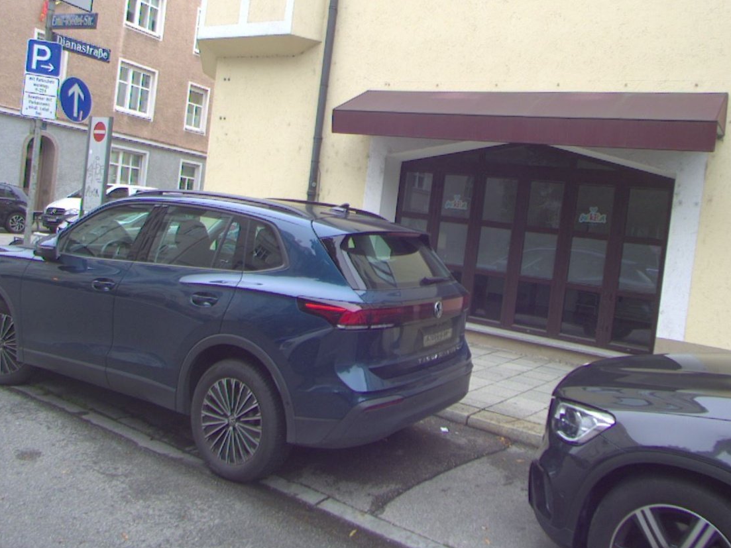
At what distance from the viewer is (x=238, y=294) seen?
3.93m

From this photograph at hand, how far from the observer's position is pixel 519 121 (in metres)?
7.55

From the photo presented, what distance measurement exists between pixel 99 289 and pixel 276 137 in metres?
6.41

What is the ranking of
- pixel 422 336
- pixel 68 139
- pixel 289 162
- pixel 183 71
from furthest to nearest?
1. pixel 183 71
2. pixel 68 139
3. pixel 289 162
4. pixel 422 336

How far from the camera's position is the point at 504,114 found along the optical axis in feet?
25.3

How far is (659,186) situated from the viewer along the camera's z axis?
779 centimetres

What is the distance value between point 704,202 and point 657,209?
5162mm

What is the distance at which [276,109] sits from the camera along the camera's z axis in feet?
34.7

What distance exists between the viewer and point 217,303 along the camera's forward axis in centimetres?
397

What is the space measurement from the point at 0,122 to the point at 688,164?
78.1 feet

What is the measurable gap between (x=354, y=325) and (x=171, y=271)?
1445 millimetres

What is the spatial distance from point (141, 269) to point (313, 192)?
5644 millimetres

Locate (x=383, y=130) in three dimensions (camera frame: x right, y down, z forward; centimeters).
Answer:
(24, -182, 856)

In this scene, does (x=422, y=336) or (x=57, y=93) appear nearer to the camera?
(x=422, y=336)

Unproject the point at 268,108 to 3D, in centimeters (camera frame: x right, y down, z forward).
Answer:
(-159, -260, 1070)

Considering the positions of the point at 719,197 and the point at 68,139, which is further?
the point at 68,139

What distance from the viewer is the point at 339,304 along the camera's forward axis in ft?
12.1

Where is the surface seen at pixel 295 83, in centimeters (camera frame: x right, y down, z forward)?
(-111, -294, 1041)

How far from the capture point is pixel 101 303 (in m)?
4.53

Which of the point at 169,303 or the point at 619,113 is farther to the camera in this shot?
the point at 619,113

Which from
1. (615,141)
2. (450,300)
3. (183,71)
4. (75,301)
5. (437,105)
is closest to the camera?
(450,300)

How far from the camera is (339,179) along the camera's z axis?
993cm

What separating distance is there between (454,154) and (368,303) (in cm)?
604
